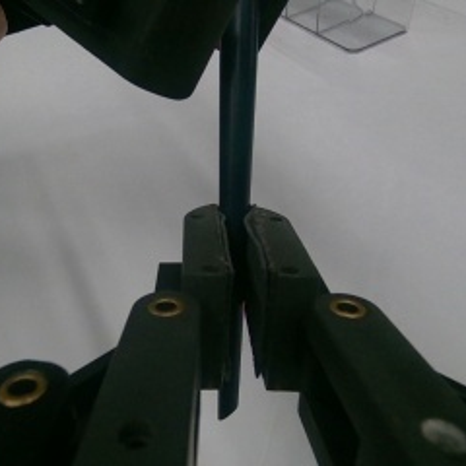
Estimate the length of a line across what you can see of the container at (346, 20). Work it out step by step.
Actual span ≈ 8.4 cm
Edges: (299, 26), (408, 26)
Apparent span = 408 - 299 = 109 px
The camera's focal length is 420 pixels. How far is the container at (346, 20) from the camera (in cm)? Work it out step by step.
Distance from the camera = focal length · actual span / apparent span = 420 · 8.4 / 109 = 32.4 cm
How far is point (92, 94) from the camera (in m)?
0.320
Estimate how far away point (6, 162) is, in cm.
27.6
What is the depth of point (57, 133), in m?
0.292
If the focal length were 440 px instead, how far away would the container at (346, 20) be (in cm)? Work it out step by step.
Distance from the camera = focal length · actual span / apparent span = 440 · 8.4 / 109 = 33.9 cm
